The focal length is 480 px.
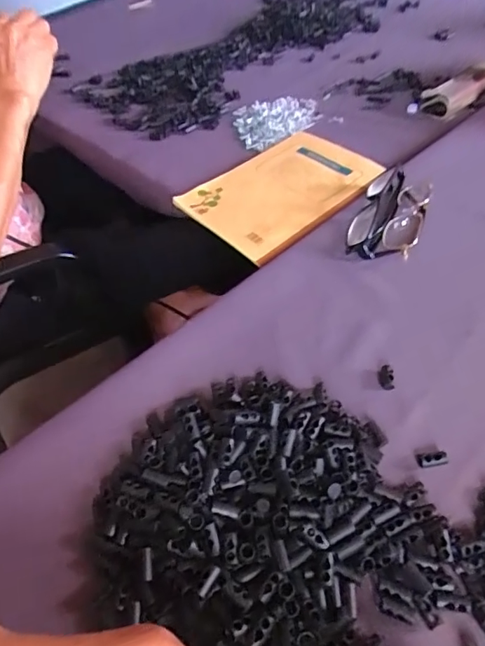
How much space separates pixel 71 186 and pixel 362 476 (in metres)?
0.638

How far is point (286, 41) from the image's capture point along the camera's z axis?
2.817 feet

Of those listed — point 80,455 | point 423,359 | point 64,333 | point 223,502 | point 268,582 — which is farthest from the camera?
point 64,333

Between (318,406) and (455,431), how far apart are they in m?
0.097

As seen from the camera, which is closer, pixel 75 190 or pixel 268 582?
pixel 268 582

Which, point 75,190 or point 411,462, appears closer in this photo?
point 411,462

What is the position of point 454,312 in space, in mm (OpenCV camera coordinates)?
(180, -9, 409)

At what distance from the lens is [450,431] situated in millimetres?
341

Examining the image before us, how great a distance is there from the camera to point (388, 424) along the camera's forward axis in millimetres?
349

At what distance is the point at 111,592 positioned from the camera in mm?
282

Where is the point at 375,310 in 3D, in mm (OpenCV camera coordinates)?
(117, -11, 422)

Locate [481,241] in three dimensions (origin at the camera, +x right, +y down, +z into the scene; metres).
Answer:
(0.228, -0.078, 0.460)

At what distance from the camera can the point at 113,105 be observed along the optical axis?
75.5 centimetres

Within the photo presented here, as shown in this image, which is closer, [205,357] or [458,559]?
[458,559]

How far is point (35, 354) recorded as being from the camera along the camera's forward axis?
727mm

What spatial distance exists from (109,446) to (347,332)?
21.0 centimetres

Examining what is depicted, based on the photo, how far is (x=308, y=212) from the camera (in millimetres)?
523

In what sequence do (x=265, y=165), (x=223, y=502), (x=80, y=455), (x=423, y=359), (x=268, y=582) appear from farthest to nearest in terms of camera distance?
1. (x=265, y=165)
2. (x=423, y=359)
3. (x=80, y=455)
4. (x=223, y=502)
5. (x=268, y=582)

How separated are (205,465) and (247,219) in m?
0.286

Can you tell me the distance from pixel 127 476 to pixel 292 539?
0.115 m

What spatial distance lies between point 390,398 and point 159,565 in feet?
0.652

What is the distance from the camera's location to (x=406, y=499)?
0.306 metres

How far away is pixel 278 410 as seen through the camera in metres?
0.338
